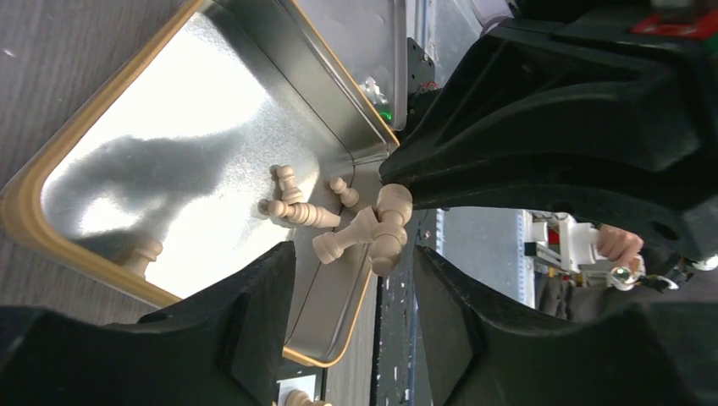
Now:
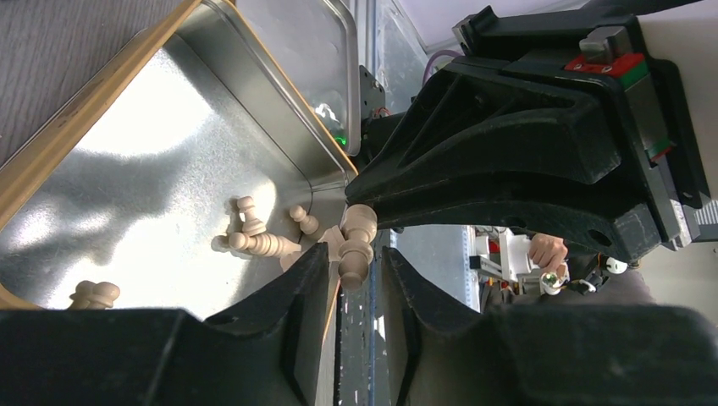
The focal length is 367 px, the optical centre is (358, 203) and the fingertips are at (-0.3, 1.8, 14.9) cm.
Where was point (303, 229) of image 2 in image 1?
[343, 202]
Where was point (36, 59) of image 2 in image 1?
[91, 28]
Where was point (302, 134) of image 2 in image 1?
[345, 106]
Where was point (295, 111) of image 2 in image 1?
[338, 84]
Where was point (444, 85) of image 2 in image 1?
[488, 52]
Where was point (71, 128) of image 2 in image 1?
[105, 94]
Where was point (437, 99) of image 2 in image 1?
[479, 69]
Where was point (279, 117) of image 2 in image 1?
[322, 90]
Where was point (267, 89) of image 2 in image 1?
[309, 60]
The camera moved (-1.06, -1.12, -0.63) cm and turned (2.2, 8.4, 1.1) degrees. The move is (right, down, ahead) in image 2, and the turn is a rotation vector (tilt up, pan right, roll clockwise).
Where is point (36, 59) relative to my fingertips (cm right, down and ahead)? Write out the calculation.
In image 1: (91, 28)
Lens distortion: small
Corrected for the turn = (91, 28) rotated by (-2.2, -8.4, -1.1) degrees = (1, 30)
Disparity in x = 1 - 36 = -35 px
Pixels from centre = 1 - 358 = -357 px
Depth = (focal length * move right - pixels from centre * move ahead) / disparity = (367 * (-1.06) - (-357) * (-0.63)) / (-35) = (-389.02 - 224.91) / (-35) = -613.93 / (-35) = 17.5 cm
Right of the camera: about -15.5 cm
Down from the camera: about -7.0 cm
Offset = (right, down, depth) - fingertips = (-15.5, -7.0, 17.5) - (-0.3, 1.8, 14.9) = (-15.2, -8.8, 2.6) cm
Between the fingers? no
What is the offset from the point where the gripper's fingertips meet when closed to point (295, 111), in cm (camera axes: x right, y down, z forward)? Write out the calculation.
In image 1: (338, 84)
Lens distortion: small, but the point shifts too little to triangulate reliably
Estimated depth: about 27.0 cm
Right of the camera = (x - centre x) * depth / focal length = (295 - 358) * 27.0 / 367 = -4.6 cm
Down from the camera = (y - centre y) * depth / focal length = (111 - 203) * 27.0 / 367 = -6.8 cm
Offset = (right, down, depth) - fingertips = (-4.6, -6.8, 27.0) - (-0.3, 1.8, 14.9) = (-4.3, -8.6, 12.1) cm
Between the fingers? no
